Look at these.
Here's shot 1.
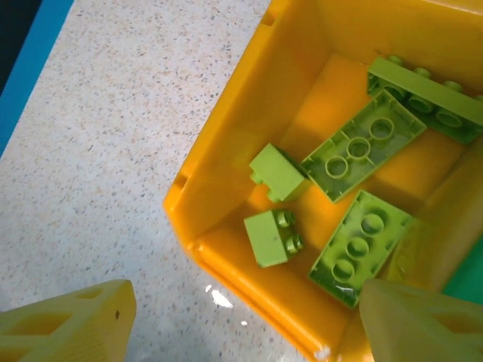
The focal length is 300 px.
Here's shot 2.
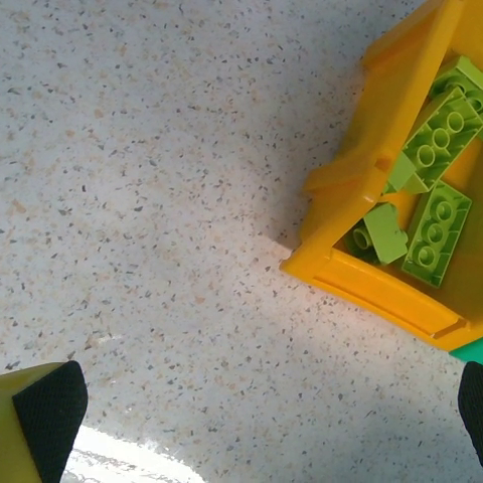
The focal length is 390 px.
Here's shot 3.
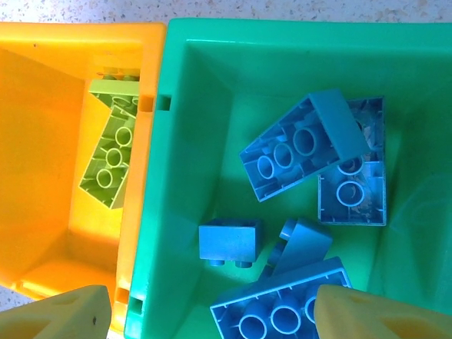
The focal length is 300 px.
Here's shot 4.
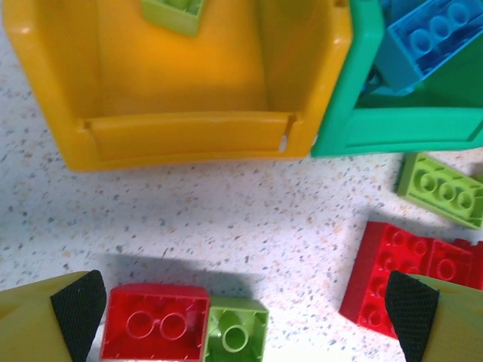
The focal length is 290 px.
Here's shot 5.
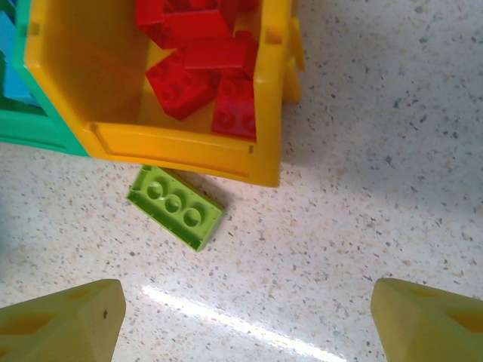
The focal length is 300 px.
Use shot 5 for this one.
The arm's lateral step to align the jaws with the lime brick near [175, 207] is 0.046 m to the left.
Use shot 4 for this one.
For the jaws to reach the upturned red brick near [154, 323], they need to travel 0.045 m to the left, 0.057 m down and 0.029 m forward.
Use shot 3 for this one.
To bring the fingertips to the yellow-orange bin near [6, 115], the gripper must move 0.123 m to the left, 0.031 m up and 0.112 m forward.
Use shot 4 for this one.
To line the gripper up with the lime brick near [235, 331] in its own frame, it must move 0.069 m down.
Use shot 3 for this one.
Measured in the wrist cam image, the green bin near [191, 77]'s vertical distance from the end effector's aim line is 0.058 m up.
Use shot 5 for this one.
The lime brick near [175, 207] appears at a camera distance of 0.194 m.
